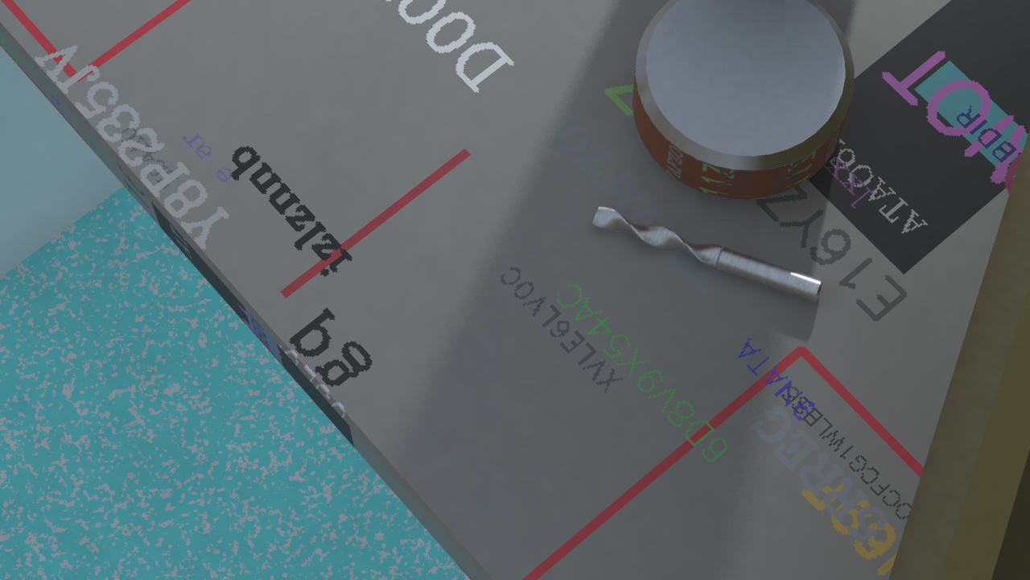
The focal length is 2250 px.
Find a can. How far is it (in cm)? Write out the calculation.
Position in the image: (742, 93)
Edge pixels: (632, 99), (850, 99)
Apparent span = 850 - 632 = 218 px
True span ≈ 8.4 cm
Distance = focal length × true span / apparent span = 2250 × 8.4 / 218 = 86.7 cm
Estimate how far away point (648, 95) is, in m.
0.866
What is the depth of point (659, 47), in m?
0.873
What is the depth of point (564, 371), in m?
0.859
